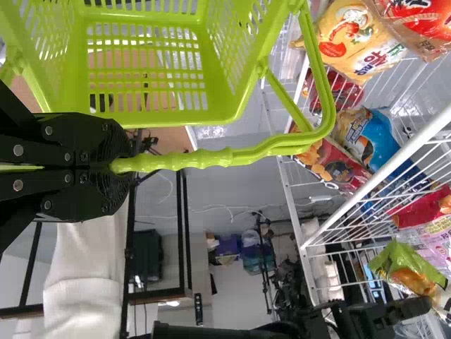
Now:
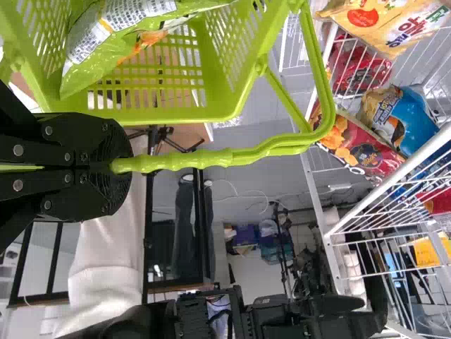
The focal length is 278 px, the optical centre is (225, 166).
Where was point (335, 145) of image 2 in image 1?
[311, 162]
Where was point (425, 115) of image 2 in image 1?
[391, 136]
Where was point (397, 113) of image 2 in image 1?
[366, 133]
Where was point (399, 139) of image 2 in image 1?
[368, 157]
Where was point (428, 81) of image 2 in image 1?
[394, 105]
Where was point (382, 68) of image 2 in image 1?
[354, 90]
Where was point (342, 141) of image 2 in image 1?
[318, 158]
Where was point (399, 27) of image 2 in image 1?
[365, 59]
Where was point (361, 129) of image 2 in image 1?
[334, 147]
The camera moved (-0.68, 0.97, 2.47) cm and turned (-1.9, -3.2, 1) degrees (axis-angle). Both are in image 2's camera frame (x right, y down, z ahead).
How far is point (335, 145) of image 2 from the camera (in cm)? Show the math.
Match in image 1: (311, 162)
Lens distortion: small
With the camera's turn undone = (311, 162) rotated by (1.9, 3.2, -1) degrees = (328, 151)
Disparity in x = 328 - 335 = -7 px, too small to triangulate
Depth ~ 63.0 cm
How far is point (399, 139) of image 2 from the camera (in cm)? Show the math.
Match in image 1: (368, 157)
Lens distortion: small
With the camera's turn undone = (368, 157) rotated by (1.9, 3.2, -1) degrees = (388, 145)
Disparity in x = 388 - 399 = -11 px
Pixels from centre = 388 - 225 = 163 px
Depth = (focal length * move right - pixels from centre * move ahead) / disparity = (278 * (-0.68) - 163 * 2.47) / (-11) = (-189.04 - 402.61) / (-11) = -591.65 / (-11) = 53.8 cm
